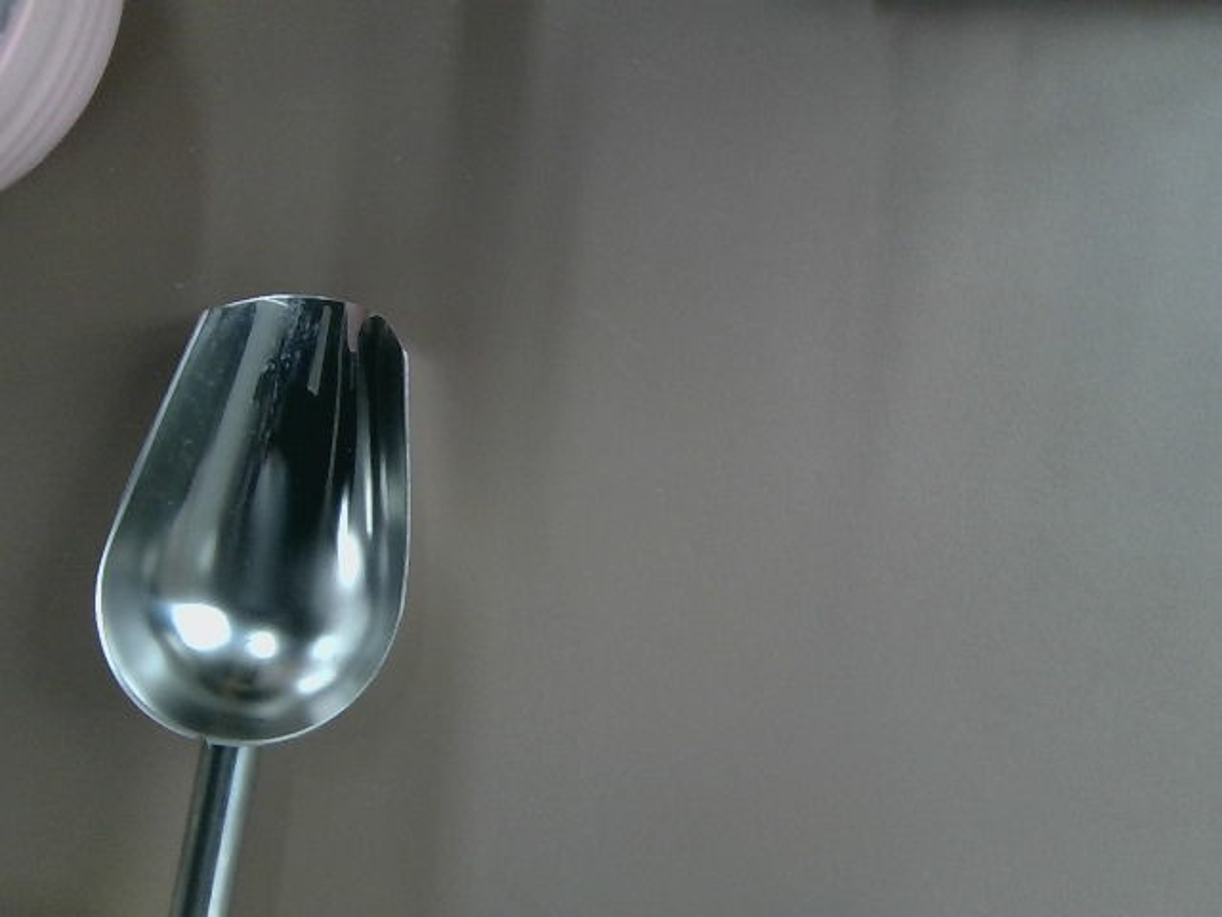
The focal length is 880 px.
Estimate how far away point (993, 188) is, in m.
0.31
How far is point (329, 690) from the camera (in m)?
0.29
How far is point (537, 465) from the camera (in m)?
0.32
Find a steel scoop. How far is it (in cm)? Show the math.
Position in the image: (258, 537)
Edge pixels: (104, 553), (385, 654)
Span in pixels = sqrt((385 - 104)^2 + (654 - 553)^2) = 299 px
Real span ≈ 9.7 cm
Distance from the camera = focal length * real span / span in pixels = 880 * 9.7 / 299 = 28.5 cm
